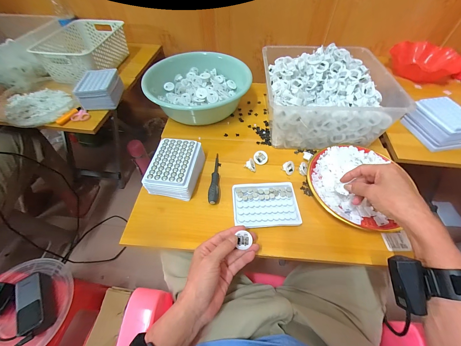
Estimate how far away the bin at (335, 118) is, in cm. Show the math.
Edge pixels: (267, 100), (413, 100)
True span across the line of sight ≈ 39.0 cm
Span in the image = 413 - 267 = 146 px
Focal length ≈ 210 px
Depth = focal length · true span / span in the image = 210 · 39.0 / 146 = 56.1 cm
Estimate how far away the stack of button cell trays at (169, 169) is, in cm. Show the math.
Edge pixels: (186, 139), (163, 196)
True span across the line of sight ≈ 13.8 cm
Span in the image = √((186 - 163)² + (196 - 139)²) = 61 px
Depth = focal length · true span / span in the image = 210 · 13.8 / 61 = 47.5 cm
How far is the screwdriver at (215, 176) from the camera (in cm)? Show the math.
Edge pixels: (216, 153), (216, 204)
True span across the line of sight ≈ 11.7 cm
Span in the image = 204 - 153 = 51 px
Depth = focal length · true span / span in the image = 210 · 11.7 / 51 = 48.2 cm
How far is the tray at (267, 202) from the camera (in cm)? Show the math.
Edge pixels: (233, 207), (297, 203)
True span across the line of sight ≈ 13.7 cm
Span in the image = √((297 - 233)² + (207 - 203)²) = 64 px
Depth = focal length · true span / span in the image = 210 · 13.7 / 64 = 45.0 cm
